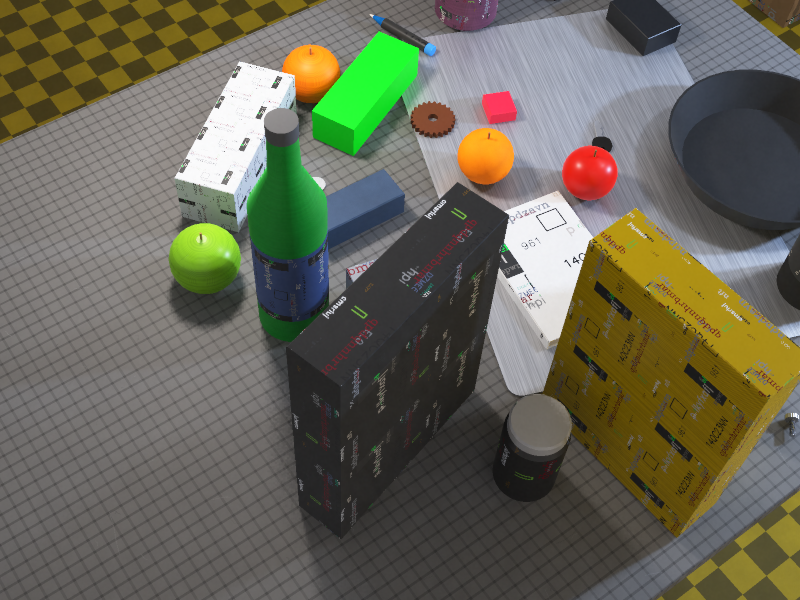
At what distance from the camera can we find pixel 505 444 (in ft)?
3.359

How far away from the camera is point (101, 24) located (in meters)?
2.497

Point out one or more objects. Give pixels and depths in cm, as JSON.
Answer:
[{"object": "block", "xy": [365, 93], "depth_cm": 132.0}, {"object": "gear", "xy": [432, 126], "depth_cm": 134.7}]

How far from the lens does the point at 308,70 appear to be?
1.322 metres

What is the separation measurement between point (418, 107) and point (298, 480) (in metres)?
0.540

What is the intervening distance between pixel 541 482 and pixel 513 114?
0.506 meters

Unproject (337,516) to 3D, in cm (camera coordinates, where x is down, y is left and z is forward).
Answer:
(19.9, 5.8, 101.9)

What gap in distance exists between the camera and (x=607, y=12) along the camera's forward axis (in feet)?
4.813

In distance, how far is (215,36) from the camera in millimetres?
2491

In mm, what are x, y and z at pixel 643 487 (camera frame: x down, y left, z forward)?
(181, -235, 1070)

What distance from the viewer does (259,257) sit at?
107.2 cm

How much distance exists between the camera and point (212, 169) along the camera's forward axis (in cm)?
121.8

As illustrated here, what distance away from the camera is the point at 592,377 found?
1.034 m

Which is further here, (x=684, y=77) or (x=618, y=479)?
(x=684, y=77)

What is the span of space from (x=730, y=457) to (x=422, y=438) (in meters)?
0.304

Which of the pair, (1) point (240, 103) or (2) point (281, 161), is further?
(1) point (240, 103)

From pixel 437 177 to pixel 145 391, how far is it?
16.74 inches

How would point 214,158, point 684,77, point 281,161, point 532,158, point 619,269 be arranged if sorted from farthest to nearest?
point 684,77, point 532,158, point 214,158, point 281,161, point 619,269
